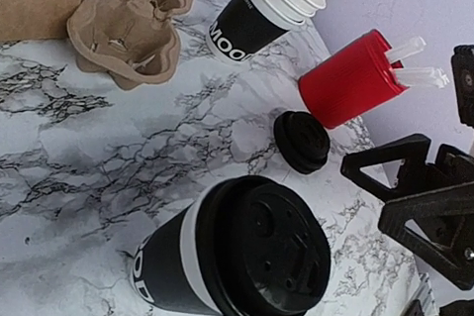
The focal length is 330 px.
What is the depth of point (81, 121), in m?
0.264
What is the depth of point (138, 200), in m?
0.274
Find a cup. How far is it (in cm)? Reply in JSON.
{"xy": [244, 256], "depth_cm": 15.1}
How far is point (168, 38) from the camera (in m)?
0.304
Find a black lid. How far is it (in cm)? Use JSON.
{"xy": [301, 137], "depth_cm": 40.9}
